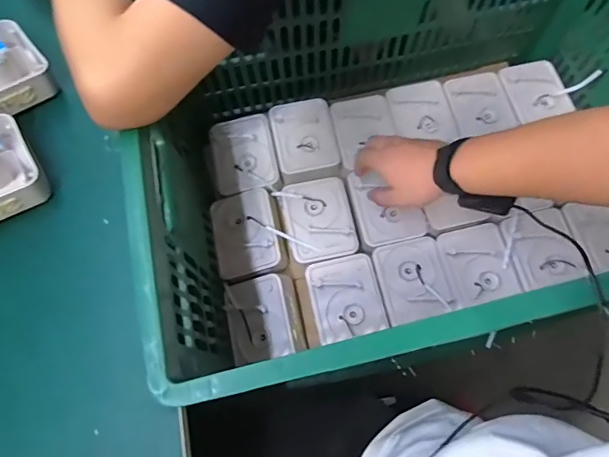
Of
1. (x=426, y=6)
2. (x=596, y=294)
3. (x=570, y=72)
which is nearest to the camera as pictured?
(x=596, y=294)

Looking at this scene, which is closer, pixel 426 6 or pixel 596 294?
pixel 596 294

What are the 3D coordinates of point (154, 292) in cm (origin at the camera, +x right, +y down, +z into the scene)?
(-12.6, 5.3, 37.5)

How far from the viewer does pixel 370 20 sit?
2.113 feet

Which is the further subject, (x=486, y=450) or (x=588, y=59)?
(x=588, y=59)

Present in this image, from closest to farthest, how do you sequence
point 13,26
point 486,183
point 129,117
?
point 129,117
point 486,183
point 13,26

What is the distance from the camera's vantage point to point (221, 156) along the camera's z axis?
2.258 feet

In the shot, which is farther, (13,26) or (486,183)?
(13,26)

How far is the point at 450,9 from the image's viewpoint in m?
0.633

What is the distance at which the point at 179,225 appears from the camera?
50.3 cm

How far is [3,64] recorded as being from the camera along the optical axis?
1.639 ft

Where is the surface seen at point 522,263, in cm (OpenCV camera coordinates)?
(31.3, 4.9, 61.9)

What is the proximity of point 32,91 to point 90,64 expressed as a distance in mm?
176

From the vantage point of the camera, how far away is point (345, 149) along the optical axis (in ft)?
2.263

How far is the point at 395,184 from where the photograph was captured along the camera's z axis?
57.0 cm

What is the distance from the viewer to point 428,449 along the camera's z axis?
18.35 inches

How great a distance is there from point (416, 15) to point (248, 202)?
37.0 cm

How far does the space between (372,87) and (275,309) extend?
416 mm

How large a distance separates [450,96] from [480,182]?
0.989 ft

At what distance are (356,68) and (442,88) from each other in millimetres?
147

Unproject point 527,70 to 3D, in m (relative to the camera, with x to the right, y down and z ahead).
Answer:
(0.374, -0.265, 0.718)

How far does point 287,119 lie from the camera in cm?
70.4

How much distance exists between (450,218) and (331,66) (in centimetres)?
30.3
